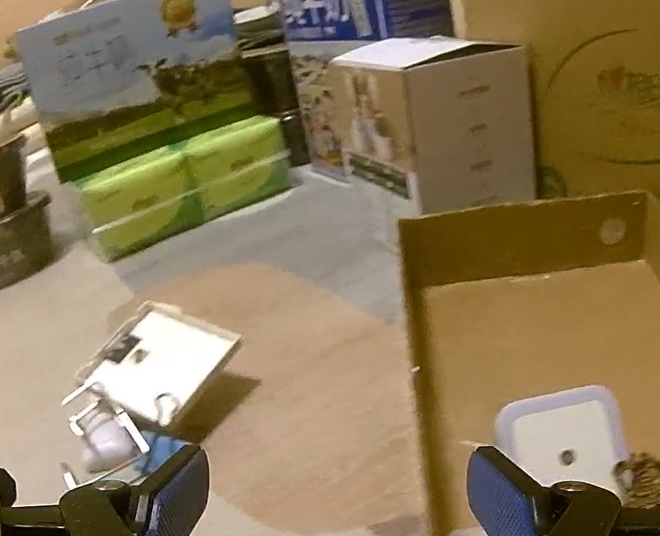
Q: Taking 100cm as the threshold, is the shallow cardboard tray @ (533, 232) beyond it from the camera? True or false?
A: False.
Q: Taking 31cm as the threshold, is the spot at pixel (105, 113) beyond it from the camera? True or false?
A: True.
Q: Taking 39cm as the threshold, is the spot at pixel (59, 113) beyond it from the camera? True or false?
A: True.
Q: Taking 100cm as the threshold, is the spot at pixel (269, 226) beyond it from the camera? True or false?
A: False.
